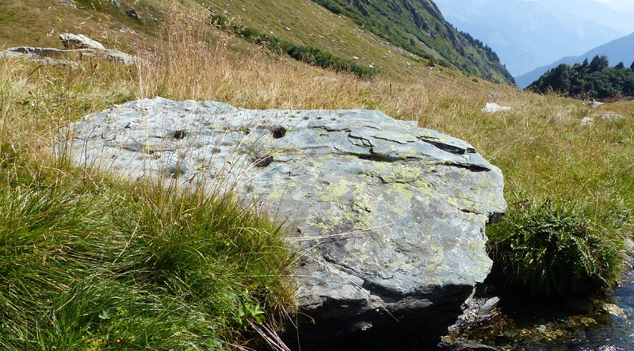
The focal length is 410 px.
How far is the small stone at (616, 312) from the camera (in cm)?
401.6
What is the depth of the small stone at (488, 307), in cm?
408.6
